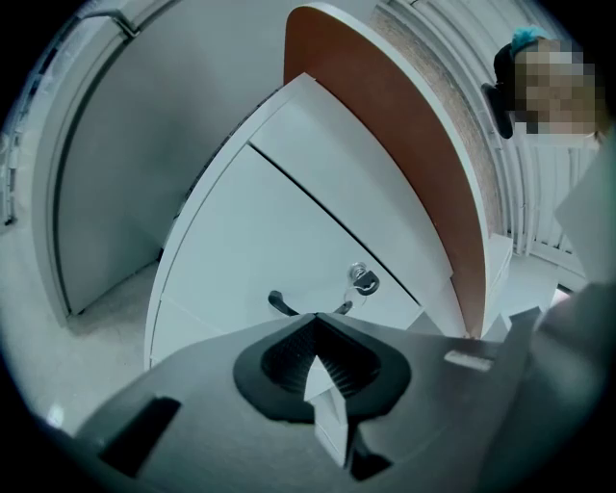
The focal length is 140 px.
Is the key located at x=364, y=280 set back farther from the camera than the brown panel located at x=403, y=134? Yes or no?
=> yes
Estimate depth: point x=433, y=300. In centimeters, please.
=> 18.6cm
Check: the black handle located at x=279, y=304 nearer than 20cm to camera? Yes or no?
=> yes
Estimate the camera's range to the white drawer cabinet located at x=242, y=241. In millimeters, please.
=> 109mm
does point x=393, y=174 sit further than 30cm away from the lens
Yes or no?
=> no
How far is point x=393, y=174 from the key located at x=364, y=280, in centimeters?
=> 10.1cm
